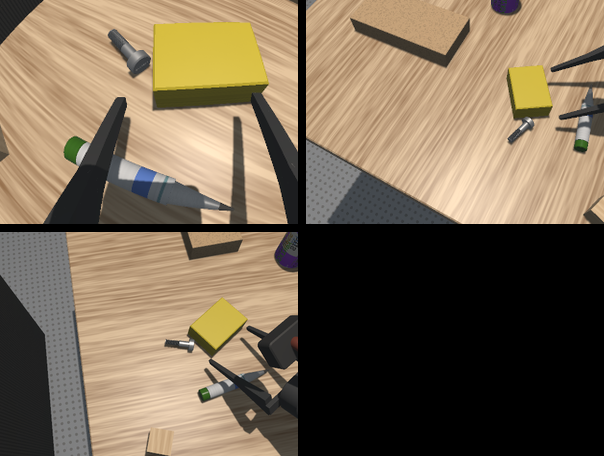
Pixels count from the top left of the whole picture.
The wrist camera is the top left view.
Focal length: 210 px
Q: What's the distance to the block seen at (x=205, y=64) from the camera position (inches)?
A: 5.1 in, roughly.
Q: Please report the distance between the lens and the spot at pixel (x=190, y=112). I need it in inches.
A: The spot at pixel (x=190, y=112) sits about 6.1 in away.
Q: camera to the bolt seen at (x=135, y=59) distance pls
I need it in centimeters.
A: The depth is 15.5 cm.
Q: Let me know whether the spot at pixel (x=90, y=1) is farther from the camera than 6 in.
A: yes
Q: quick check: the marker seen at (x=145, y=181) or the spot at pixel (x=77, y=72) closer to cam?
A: That would be the marker seen at (x=145, y=181).
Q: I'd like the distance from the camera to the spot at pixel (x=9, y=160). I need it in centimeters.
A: Its depth is about 15.9 cm.
